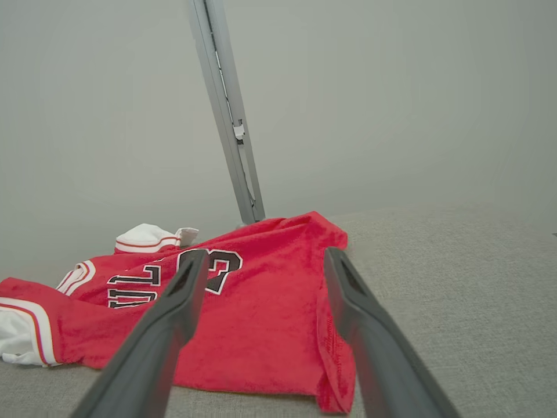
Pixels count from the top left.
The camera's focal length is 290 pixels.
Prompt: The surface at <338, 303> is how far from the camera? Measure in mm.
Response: Roughly 86mm.

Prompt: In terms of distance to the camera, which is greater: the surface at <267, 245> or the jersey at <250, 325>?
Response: The surface at <267, 245>.

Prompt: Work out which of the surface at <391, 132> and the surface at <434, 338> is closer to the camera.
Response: The surface at <434, 338>.

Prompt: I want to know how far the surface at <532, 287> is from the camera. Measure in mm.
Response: Roughly 277mm.

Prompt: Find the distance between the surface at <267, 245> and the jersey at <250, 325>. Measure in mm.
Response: Roughly 121mm.

